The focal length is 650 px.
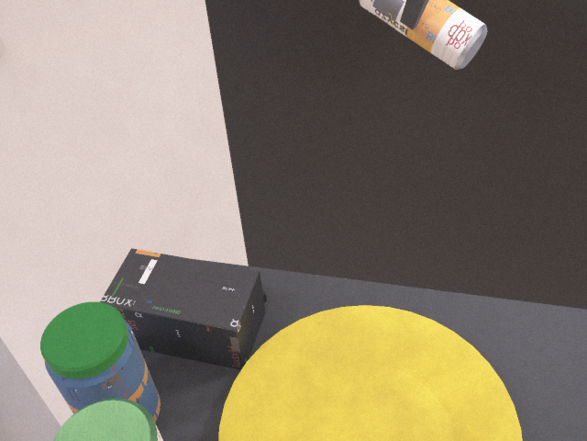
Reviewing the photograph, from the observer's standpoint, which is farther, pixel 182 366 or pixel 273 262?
pixel 273 262

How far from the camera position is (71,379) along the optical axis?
49.2 centimetres

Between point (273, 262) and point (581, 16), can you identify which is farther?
point (273, 262)

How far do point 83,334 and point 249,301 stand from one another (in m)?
0.15

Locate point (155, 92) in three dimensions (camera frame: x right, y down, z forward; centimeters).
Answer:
(-52.2, -48.5, 249.4)

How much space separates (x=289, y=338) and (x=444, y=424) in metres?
0.16

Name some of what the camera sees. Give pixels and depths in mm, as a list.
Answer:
- jar (96, 358): 484 mm
- box (189, 307): 587 mm

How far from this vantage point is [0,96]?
8.265 feet

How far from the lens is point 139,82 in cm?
254.5

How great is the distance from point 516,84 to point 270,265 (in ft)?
1.81

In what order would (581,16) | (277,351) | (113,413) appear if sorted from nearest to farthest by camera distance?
(113,413), (277,351), (581,16)

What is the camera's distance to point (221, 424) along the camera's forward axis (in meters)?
0.56

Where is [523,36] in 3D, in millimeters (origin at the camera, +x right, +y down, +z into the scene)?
(271, -218, 753)

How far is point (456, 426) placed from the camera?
559mm

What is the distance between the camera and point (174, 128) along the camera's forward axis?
233.6 cm

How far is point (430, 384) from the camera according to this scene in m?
0.59

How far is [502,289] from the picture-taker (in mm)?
1086

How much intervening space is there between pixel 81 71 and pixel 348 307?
7.473 feet
